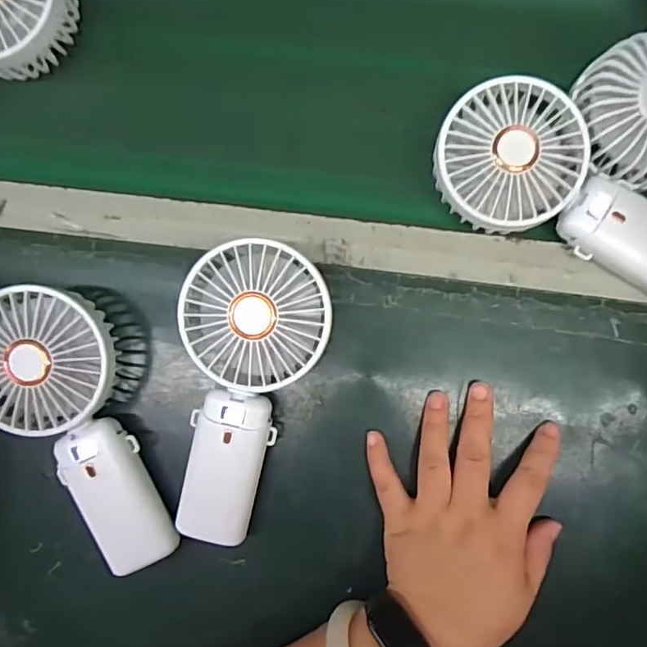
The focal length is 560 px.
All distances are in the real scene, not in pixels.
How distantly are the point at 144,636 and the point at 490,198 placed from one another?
0.354 metres

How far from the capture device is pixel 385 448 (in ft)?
1.156

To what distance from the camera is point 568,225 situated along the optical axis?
0.349 metres

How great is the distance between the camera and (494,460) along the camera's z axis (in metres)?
0.360

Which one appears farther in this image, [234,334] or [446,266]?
[446,266]

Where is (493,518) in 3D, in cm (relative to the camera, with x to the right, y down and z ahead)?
(10.1, 11.7, 32.7)

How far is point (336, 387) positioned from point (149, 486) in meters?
0.134

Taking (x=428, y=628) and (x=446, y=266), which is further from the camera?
(x=446, y=266)

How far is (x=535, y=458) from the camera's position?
33.7 centimetres

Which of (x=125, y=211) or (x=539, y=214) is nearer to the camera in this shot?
(x=539, y=214)

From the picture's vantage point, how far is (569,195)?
33.6cm

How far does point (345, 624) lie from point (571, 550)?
5.96 inches

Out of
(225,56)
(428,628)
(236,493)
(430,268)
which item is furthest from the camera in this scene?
(225,56)

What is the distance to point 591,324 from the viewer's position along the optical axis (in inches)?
13.96

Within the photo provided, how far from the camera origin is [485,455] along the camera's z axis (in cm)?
34.2

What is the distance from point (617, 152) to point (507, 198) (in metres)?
0.073

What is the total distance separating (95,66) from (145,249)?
0.138 m

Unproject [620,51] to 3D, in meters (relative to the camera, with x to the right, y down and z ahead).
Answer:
(0.176, -0.160, 0.342)

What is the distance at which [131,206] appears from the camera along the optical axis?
0.377 meters

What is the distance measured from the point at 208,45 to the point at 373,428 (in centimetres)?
29.1

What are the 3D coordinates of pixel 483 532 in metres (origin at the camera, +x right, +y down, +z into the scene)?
(0.094, 0.123, 0.321)

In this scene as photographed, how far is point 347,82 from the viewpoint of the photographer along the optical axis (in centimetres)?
40.2

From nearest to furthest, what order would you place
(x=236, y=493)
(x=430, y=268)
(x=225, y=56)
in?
(x=236, y=493) < (x=430, y=268) < (x=225, y=56)
